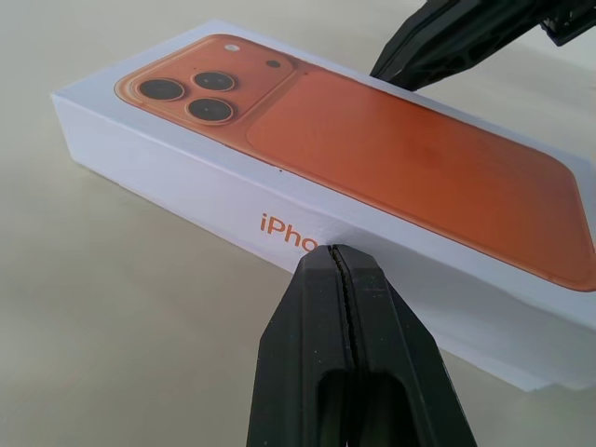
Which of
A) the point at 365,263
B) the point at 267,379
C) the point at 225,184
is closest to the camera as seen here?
the point at 267,379

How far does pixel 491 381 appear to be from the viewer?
0.376ft

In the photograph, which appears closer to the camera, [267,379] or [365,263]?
[267,379]

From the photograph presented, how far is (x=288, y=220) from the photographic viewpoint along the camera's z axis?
0.104 m

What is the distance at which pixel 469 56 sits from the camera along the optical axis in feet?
0.484

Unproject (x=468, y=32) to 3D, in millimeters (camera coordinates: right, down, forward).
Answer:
(66, -75, 141)

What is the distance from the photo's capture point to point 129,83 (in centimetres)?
12.4

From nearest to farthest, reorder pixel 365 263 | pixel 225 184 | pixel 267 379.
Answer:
pixel 267 379 < pixel 365 263 < pixel 225 184

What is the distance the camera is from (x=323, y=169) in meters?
0.108

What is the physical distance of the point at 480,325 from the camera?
100 mm

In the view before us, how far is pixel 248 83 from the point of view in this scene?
13.7 cm

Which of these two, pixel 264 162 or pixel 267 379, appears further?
pixel 264 162

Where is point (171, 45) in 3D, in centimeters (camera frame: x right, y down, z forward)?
(-5.1, -7.3, 14.8)

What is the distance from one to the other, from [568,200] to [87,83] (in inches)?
6.54

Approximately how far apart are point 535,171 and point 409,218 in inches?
2.67

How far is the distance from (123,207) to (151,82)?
0.045 metres

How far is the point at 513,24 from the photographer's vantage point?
0.136 metres

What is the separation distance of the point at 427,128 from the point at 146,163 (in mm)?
101

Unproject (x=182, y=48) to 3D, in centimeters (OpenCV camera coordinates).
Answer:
(-4.6, -7.1, 14.7)

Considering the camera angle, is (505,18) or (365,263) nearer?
(365,263)

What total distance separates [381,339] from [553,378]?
0.077 m

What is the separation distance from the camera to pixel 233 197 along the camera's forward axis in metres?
0.108

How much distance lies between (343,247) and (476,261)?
0.111ft
